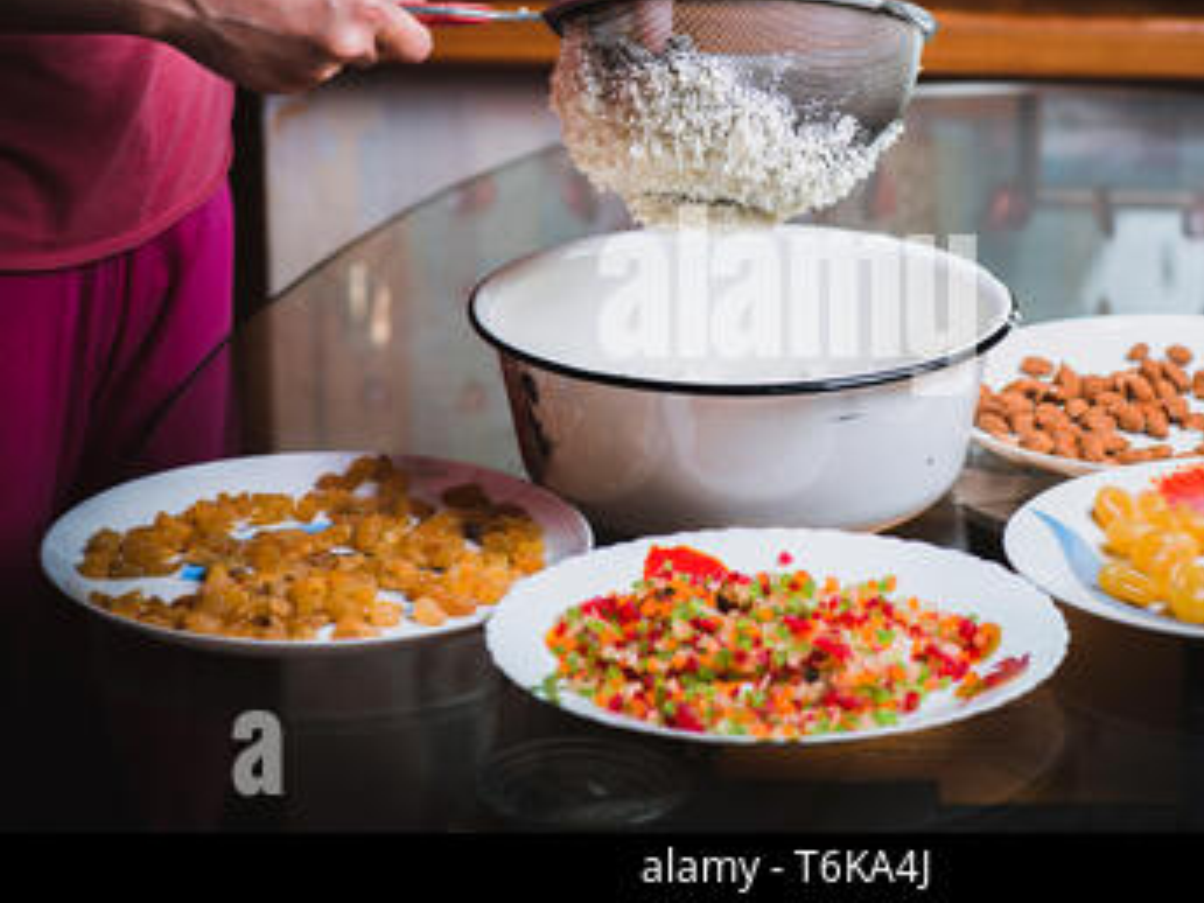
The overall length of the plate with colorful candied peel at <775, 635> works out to twenty-four centimetres.
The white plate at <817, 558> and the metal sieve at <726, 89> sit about twenty-five centimetres from each other.
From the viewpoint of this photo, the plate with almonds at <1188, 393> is one hundred sixty-nine centimetres away.
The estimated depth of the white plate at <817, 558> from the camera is one hundred forty-four centimetres.
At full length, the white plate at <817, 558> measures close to twenty-five centimetres.
